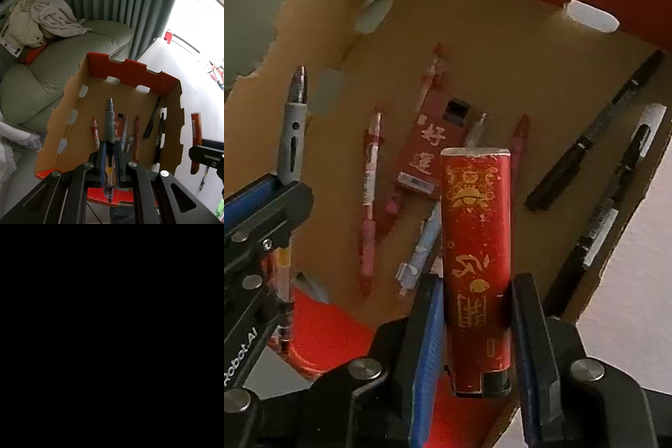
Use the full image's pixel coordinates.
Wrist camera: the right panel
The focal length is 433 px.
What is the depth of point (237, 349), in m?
0.099
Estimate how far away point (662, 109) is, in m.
0.254
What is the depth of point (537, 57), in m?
0.281
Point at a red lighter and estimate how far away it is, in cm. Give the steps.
Pixel: (477, 237)
Edge pixels: (443, 273), (511, 271)
Size in the image = √((511 - 443)² + (273 - 271)²) = 68 px
Actual size ≈ 1.8 cm
Depth = focal length × actual size / size in the image = 433 × 1.8 / 68 = 11.5 cm
